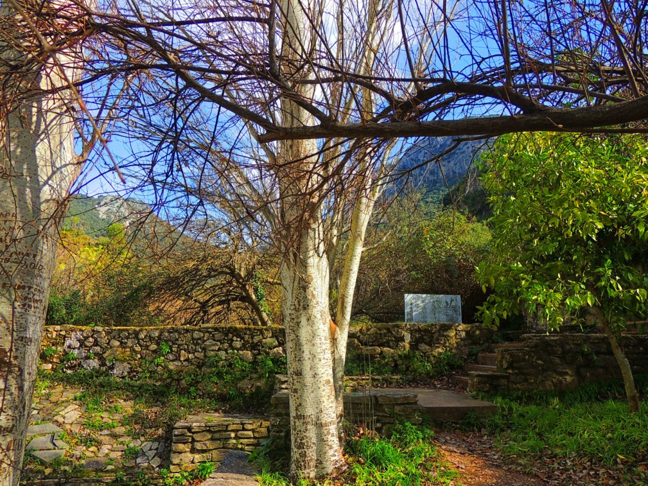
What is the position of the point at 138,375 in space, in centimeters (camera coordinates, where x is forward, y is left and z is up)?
(844, 328, -234)

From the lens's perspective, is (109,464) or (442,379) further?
(442,379)

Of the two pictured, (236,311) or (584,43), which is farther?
(236,311)

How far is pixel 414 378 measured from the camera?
29.0 ft

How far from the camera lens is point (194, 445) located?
6274 mm

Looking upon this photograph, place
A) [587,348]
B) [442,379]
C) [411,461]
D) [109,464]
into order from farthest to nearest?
[442,379]
[587,348]
[109,464]
[411,461]

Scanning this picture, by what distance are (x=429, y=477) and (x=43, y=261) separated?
4.09 meters

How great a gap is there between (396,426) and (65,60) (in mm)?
5254

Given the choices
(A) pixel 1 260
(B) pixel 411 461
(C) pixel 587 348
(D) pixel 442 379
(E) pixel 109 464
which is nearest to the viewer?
(A) pixel 1 260

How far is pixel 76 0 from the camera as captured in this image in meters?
2.12

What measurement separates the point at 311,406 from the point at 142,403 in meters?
4.16

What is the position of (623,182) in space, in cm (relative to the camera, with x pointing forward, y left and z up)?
(506, -316, 64)

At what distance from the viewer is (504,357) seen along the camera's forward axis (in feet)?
25.0

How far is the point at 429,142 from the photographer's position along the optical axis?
3692 mm

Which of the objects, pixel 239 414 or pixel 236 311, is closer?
pixel 239 414

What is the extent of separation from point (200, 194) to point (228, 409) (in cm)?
558

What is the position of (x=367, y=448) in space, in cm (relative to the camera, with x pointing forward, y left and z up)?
(531, -48, -228)

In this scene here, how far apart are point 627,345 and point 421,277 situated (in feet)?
15.6

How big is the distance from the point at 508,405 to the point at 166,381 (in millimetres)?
5602

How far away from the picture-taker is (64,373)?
8331mm

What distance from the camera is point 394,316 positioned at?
11788mm

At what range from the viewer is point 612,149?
5.31 m

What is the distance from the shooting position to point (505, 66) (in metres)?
2.38
